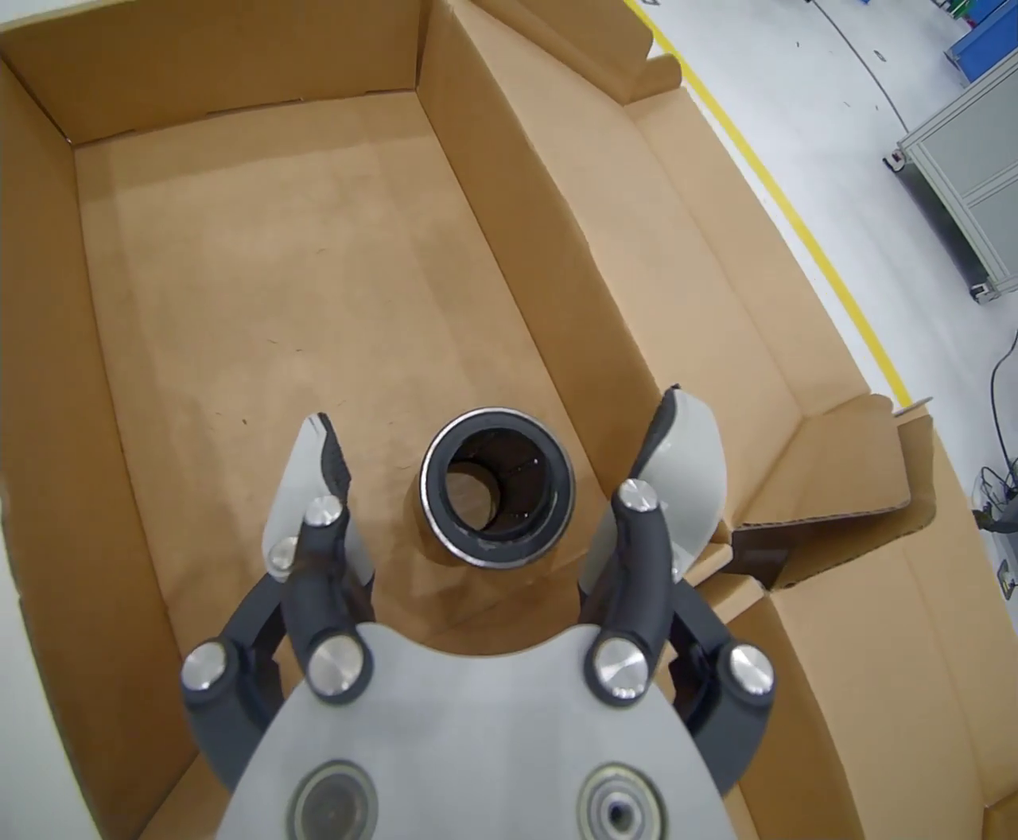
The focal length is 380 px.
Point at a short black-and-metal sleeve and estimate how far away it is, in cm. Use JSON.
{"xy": [497, 550], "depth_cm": 11.7}
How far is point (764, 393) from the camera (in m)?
0.237
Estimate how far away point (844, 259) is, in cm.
141.3
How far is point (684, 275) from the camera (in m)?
0.218
